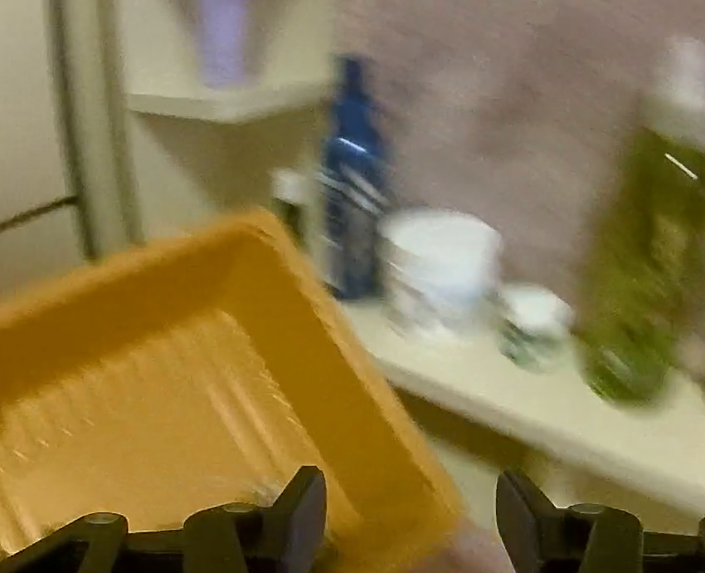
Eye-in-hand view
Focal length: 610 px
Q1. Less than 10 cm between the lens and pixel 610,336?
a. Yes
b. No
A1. b

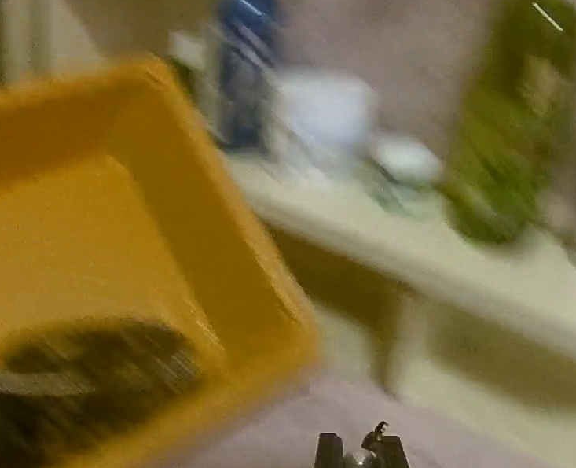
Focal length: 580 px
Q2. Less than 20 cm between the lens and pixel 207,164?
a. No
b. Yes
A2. a

